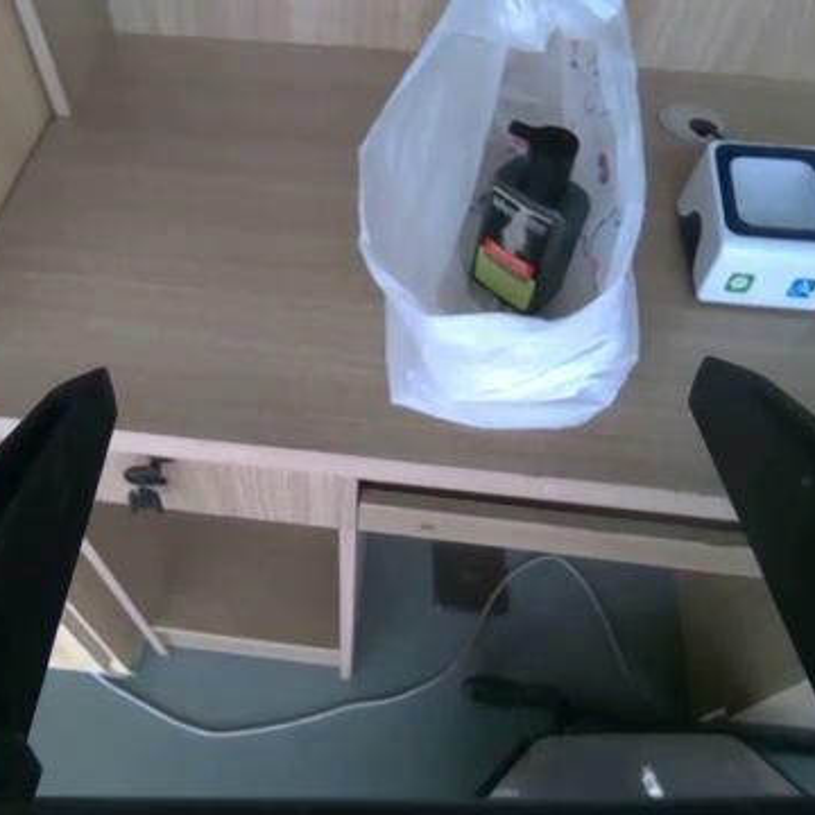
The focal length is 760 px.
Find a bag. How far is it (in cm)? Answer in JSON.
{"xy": [524, 59], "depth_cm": 59.9}
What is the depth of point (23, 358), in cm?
51.9
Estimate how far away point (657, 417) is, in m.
0.495
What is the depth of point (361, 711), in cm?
104.1
